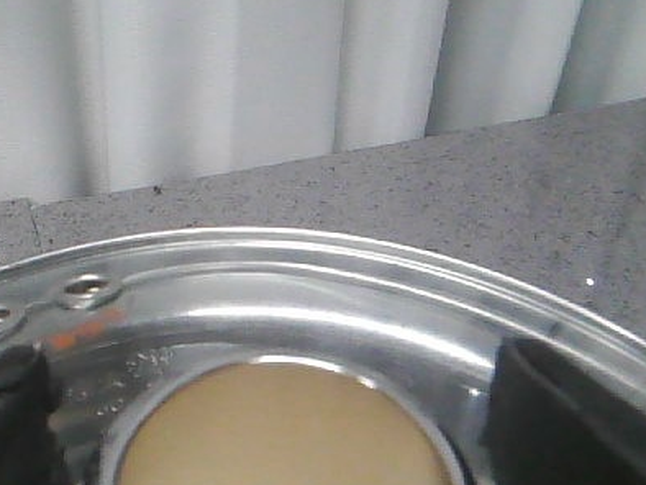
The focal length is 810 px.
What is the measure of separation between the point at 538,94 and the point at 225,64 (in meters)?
0.26

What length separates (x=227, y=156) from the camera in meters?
0.50

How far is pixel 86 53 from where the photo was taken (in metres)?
0.45

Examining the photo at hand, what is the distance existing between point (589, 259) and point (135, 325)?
0.33 metres

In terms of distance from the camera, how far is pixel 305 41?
0.47 meters

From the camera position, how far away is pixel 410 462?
0.257 ft

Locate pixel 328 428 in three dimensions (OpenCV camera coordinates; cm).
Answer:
(0.1, 1.8, 8.0)

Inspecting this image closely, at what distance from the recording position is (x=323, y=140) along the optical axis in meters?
0.53

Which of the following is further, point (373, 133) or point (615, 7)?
point (615, 7)

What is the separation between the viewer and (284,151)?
513 millimetres

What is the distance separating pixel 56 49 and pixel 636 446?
0.41m

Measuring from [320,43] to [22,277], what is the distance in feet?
1.06

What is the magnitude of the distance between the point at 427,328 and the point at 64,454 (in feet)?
0.41

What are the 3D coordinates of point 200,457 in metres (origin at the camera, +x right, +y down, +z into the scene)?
(-0.011, 0.020, 0.075)

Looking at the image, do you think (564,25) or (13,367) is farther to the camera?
(564,25)

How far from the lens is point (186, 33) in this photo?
17.31 inches

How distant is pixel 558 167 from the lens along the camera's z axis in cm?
54.1

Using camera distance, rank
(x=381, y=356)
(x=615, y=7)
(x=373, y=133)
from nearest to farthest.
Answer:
(x=381, y=356) < (x=373, y=133) < (x=615, y=7)

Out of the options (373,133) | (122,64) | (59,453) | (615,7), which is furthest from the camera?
(615,7)

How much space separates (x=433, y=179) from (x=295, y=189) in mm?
90

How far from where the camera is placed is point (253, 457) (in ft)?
0.25

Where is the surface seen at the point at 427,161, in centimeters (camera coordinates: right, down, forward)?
(6.8, -5.3, 53.3)

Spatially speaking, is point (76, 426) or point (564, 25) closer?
point (76, 426)
